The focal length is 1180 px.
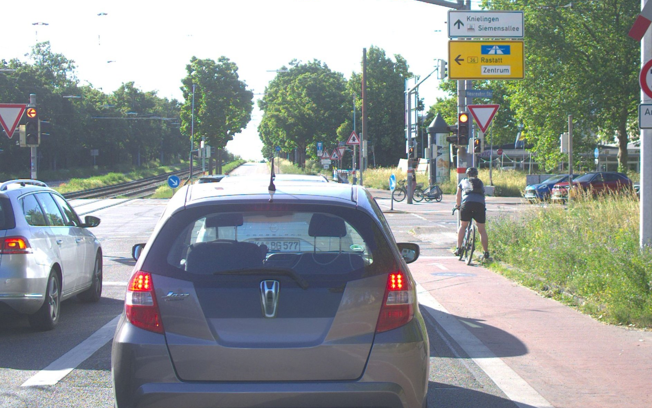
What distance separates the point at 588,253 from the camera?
1722 cm

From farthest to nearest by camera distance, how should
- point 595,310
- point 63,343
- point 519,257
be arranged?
point 519,257 > point 595,310 > point 63,343

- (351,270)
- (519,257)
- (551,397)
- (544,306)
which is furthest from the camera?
(519,257)

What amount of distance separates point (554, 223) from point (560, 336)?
11767mm

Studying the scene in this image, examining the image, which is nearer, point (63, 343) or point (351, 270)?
point (351, 270)

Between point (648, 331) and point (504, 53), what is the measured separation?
18.5 metres

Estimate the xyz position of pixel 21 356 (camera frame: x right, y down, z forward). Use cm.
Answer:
(-265, 132, 1029)

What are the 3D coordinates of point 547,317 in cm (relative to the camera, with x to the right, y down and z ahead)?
(251, 128, 1343)

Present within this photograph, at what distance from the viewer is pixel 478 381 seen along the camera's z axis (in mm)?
9183

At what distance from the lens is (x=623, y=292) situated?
13.0 meters

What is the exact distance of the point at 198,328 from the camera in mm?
5850

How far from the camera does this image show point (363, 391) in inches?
231

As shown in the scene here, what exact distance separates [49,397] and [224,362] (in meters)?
2.94

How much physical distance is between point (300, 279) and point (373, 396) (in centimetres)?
160

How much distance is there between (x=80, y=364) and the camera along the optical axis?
963cm

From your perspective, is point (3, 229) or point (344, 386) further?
point (3, 229)

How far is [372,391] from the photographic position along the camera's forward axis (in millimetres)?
5895

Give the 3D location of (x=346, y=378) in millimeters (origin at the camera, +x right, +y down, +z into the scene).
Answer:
(99, 846, 5807)

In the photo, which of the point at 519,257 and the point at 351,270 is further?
the point at 519,257

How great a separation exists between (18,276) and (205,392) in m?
5.66

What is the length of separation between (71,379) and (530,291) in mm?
8928

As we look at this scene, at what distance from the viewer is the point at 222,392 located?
586cm

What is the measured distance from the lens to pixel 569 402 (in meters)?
8.33
